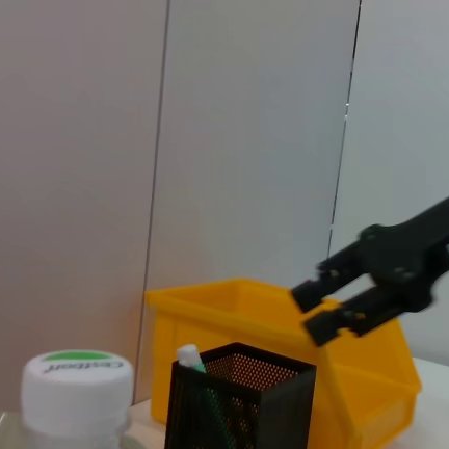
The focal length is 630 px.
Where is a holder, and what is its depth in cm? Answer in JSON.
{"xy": [244, 426], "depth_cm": 38.7}
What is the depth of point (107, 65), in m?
0.50
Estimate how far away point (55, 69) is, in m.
0.46
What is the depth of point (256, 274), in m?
0.77
